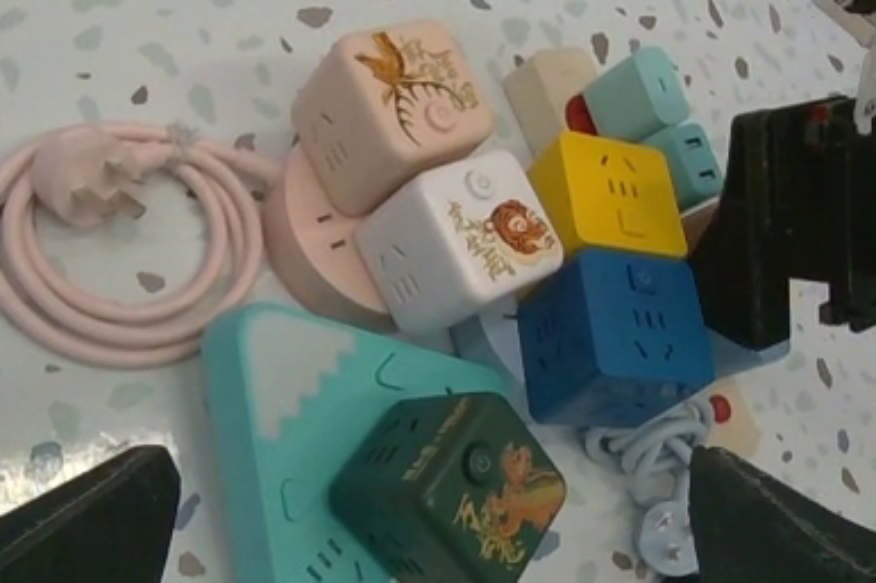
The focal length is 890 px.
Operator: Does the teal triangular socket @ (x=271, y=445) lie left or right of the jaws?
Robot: left
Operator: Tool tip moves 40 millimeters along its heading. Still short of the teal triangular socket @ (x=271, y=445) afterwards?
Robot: Yes
